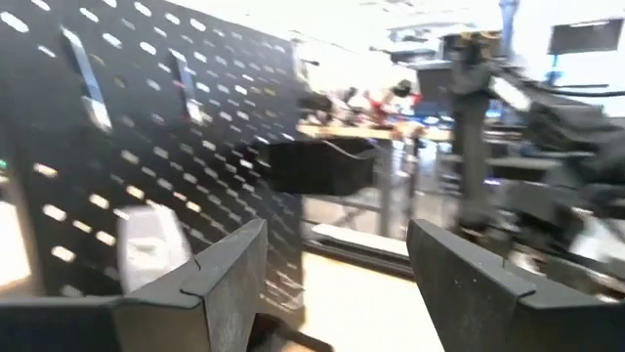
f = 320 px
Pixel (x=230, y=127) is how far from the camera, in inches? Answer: Roughly 12.3 inches.
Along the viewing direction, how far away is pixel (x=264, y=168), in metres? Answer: Estimated at 0.349 metres.
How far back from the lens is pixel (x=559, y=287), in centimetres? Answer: Somewhere near 6.2 centimetres.
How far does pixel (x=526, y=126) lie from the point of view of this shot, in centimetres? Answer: Roughly 40.3 centimetres from the viewpoint.
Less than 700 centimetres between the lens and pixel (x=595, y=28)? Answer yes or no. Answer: yes
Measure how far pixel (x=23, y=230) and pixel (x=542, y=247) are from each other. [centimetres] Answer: 43.1 centimetres or so.
